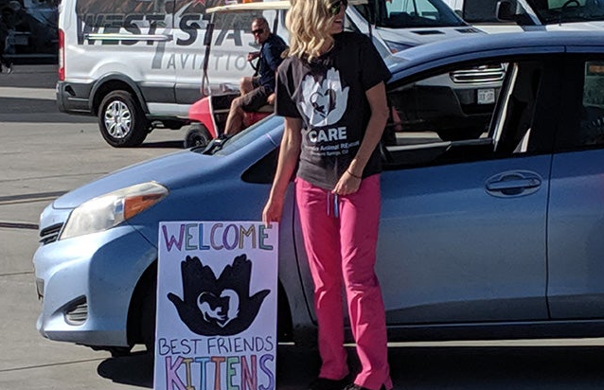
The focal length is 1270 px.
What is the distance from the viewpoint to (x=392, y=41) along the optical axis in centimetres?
1504

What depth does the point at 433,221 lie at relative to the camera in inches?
223

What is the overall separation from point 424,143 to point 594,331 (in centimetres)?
116

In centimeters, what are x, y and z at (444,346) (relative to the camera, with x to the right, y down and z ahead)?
(76, 81, 679)

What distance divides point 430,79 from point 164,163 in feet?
4.57

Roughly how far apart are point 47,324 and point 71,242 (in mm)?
409

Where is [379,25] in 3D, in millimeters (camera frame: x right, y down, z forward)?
(932, -2052, 15310)

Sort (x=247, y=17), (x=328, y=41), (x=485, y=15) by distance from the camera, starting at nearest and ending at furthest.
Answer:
(x=328, y=41), (x=247, y=17), (x=485, y=15)

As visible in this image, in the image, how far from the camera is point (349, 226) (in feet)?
17.9

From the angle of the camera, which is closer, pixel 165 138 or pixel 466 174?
pixel 466 174

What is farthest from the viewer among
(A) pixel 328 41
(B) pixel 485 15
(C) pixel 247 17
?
(B) pixel 485 15

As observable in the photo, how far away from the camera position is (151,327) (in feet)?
19.3

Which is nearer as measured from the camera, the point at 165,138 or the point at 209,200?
the point at 209,200

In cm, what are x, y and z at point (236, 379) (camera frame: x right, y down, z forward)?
(-30, 84, 578)

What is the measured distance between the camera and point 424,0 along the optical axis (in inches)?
630

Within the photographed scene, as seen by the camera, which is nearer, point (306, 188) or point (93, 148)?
point (306, 188)

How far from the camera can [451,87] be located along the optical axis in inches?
238

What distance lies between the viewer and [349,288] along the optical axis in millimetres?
5494

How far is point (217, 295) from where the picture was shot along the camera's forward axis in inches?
228

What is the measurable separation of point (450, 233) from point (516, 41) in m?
1.02

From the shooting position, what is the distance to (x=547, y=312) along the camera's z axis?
227 inches

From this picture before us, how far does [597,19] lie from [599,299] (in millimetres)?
12656

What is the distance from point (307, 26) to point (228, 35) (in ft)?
32.5
